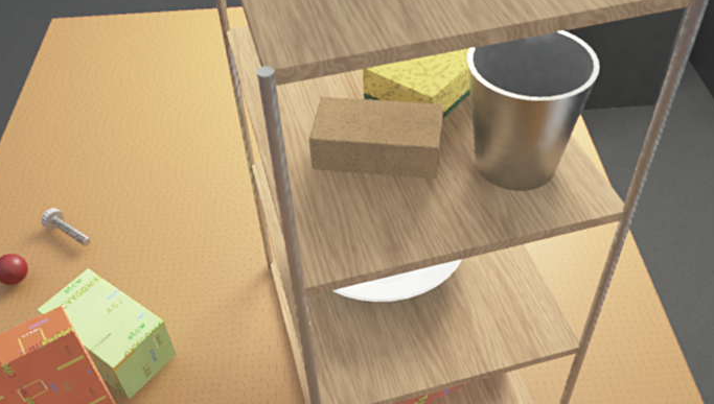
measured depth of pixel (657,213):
204.6 cm.
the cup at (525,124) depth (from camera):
47.3 cm.
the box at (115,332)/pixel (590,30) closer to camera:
The box at (115,332).
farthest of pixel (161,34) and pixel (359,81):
Pixel (161,34).
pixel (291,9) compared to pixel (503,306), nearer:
Pixel (291,9).
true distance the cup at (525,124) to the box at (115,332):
53.0 cm.
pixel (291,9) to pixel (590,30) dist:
194.6 cm.
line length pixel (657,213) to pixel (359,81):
165.3 cm.
